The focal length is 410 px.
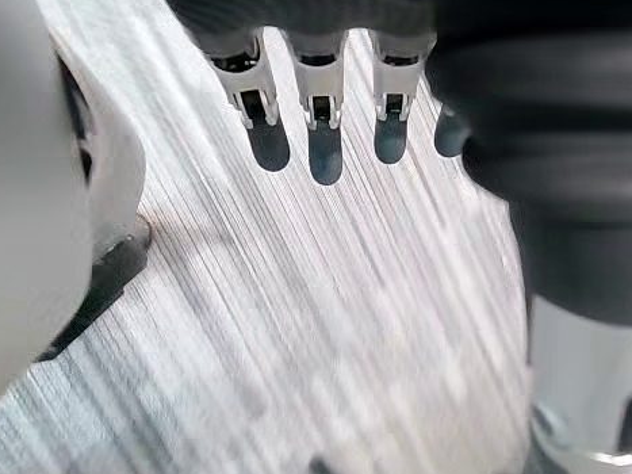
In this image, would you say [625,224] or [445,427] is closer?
[625,224]

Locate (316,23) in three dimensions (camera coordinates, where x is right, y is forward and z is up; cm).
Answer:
(0.0, 7.4, 3.9)

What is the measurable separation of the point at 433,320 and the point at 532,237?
71.0cm

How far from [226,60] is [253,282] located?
507 mm

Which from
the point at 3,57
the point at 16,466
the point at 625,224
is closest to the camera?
the point at 625,224

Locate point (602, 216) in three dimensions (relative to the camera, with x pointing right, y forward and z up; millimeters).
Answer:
(35, 48, 3)

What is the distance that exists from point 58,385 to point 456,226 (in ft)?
2.153

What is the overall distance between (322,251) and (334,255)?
0.022 m

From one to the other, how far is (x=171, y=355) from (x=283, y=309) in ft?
0.531

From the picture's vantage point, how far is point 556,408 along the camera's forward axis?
0.065 m

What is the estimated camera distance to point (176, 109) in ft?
1.837

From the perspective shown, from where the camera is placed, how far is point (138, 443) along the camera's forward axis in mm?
525

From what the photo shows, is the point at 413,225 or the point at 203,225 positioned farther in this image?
the point at 413,225

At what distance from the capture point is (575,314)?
0.190ft

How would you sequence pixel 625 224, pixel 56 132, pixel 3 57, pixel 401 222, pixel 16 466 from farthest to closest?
1. pixel 401 222
2. pixel 16 466
3. pixel 56 132
4. pixel 3 57
5. pixel 625 224

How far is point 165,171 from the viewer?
55.2cm

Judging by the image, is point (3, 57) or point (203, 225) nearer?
point (3, 57)

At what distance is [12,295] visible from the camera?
0.122m

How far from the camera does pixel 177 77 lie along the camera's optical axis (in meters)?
0.562

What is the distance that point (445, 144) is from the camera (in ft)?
0.521

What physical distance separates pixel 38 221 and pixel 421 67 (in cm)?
11.8

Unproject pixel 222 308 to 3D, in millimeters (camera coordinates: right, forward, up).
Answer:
(-129, 576, -98)

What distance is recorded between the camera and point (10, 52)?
0.109m
